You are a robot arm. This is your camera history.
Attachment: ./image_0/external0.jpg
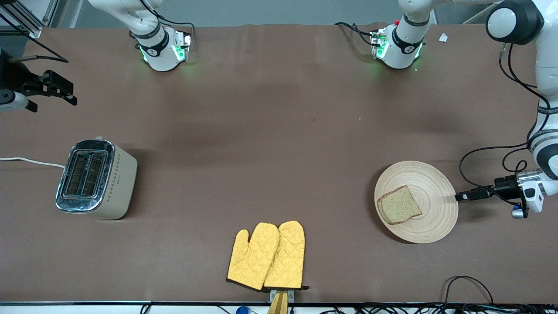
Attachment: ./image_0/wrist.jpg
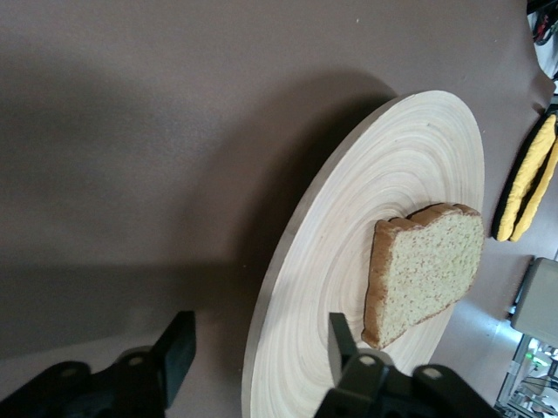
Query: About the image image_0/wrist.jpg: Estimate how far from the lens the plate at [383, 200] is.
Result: Roughly 26.7 cm.
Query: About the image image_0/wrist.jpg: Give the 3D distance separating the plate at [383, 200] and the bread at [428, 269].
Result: Around 9.4 cm, point to point.
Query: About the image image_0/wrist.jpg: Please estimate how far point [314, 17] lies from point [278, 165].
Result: My estimate is 8.5 cm.
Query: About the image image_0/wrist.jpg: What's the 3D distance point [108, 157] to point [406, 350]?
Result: They're about 33.7 cm apart.
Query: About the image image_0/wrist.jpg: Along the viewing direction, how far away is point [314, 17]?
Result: Depth: 18.8 cm.
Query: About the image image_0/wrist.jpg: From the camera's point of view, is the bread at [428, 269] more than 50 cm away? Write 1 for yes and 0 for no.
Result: 0
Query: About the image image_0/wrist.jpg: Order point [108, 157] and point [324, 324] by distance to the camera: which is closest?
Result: Point [108, 157] is closest.
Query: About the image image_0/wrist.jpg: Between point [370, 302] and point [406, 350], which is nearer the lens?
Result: Point [370, 302], it seems.
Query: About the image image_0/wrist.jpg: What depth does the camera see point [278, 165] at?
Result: Somewhere near 20.0 cm.
